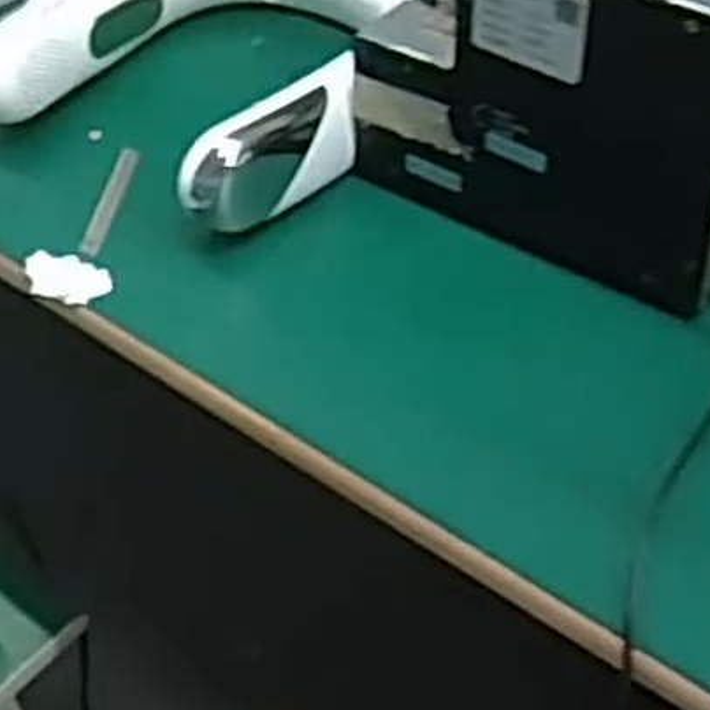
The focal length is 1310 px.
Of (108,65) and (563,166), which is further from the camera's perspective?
(108,65)

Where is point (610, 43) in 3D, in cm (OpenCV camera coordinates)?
(10.0, -12.2, 50.6)

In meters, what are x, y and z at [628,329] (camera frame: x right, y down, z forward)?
(0.126, -0.012, 0.605)

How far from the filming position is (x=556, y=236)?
58.5 cm

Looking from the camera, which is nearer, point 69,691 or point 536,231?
point 536,231

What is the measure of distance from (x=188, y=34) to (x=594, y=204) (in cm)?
28.5

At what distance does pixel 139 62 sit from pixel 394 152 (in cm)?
18.3

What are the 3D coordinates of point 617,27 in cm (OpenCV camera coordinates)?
(10.1, -12.6, 49.9)

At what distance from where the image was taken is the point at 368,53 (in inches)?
23.16

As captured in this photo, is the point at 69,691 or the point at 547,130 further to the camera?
the point at 69,691

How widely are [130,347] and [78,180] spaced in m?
0.137

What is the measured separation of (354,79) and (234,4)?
0.531ft

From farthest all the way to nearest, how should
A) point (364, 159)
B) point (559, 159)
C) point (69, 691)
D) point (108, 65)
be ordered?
point (69, 691)
point (108, 65)
point (364, 159)
point (559, 159)

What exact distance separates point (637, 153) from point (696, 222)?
0.121 feet

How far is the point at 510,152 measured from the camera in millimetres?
565

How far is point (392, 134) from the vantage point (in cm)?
61.1

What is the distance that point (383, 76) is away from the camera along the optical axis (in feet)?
1.930

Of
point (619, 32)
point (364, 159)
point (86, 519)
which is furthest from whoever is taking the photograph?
point (86, 519)

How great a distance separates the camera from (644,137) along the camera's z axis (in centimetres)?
52.2

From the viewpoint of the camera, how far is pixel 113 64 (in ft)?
2.314

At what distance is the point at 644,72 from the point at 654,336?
0.442 feet

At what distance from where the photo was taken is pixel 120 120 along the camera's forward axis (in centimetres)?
68.4

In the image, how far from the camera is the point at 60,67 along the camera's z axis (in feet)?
2.194
